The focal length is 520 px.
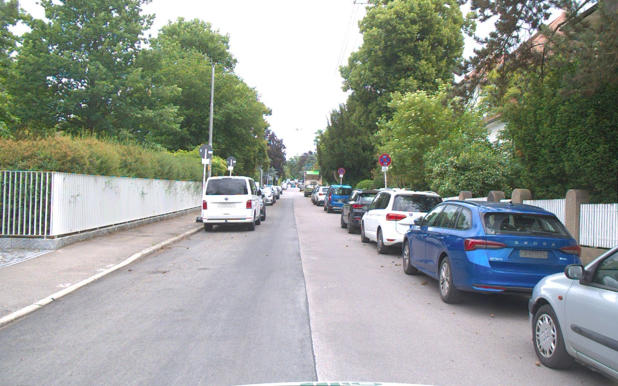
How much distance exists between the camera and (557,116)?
1105 cm

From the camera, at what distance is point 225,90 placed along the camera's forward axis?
123ft

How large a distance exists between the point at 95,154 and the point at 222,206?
5.33 metres

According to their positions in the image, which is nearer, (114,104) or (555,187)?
(555,187)

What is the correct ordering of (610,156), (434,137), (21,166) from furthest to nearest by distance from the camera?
(434,137), (21,166), (610,156)

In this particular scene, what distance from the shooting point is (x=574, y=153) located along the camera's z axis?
10754 millimetres

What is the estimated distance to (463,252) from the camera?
7223 millimetres

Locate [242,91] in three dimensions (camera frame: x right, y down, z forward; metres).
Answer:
(-5.76, -7.53, 41.90)

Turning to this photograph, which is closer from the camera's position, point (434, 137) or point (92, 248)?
point (92, 248)

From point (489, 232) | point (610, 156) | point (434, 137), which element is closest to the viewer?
point (489, 232)

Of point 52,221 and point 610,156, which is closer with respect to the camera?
point 610,156

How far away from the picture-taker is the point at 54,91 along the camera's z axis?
27.2 metres

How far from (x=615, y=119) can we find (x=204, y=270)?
8.56m

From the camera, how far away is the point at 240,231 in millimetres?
19032

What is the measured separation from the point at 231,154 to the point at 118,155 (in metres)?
22.5

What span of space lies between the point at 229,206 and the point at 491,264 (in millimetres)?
13214

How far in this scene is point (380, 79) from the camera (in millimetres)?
41597

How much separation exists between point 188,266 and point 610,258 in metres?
8.00

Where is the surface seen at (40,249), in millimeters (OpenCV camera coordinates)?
(-6193, 1289, 11778)

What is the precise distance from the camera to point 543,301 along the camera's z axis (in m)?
5.13

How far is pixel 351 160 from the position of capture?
57.5 meters

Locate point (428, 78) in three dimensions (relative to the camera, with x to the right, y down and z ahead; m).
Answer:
(8.97, -8.37, 40.87)

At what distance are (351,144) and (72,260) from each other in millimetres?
47215
